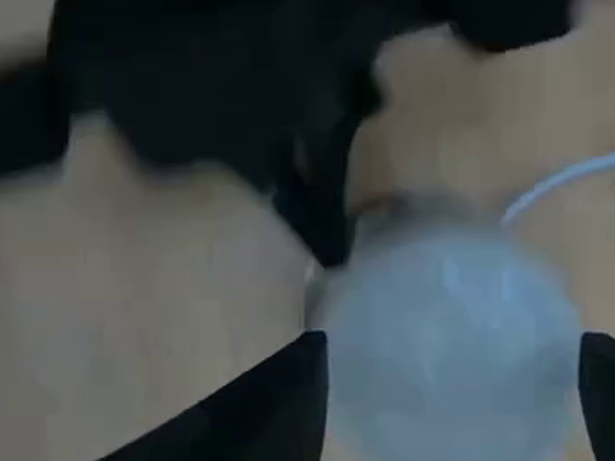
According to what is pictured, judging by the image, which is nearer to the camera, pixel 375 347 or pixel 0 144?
pixel 375 347

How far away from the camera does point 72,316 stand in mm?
281

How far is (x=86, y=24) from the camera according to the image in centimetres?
13.0

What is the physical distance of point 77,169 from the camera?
28.3 centimetres

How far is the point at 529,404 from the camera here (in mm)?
117

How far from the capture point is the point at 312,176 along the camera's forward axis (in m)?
0.204

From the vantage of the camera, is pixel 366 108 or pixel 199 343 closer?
pixel 366 108

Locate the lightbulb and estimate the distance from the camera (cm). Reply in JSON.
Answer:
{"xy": [449, 357], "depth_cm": 11.9}

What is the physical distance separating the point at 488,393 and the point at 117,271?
20.3 centimetres

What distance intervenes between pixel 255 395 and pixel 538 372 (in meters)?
0.068

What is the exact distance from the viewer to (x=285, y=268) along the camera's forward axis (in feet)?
0.875

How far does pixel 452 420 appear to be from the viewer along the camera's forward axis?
0.119m

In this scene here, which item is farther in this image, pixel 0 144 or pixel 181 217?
pixel 181 217

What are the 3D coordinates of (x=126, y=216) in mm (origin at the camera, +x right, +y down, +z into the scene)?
(-80, -6, 279)

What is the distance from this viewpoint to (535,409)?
11.7 centimetres

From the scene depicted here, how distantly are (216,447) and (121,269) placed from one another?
0.226 meters

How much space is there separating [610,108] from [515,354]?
0.588ft

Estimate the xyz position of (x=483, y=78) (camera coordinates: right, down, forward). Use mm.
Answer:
(80, -69, 256)
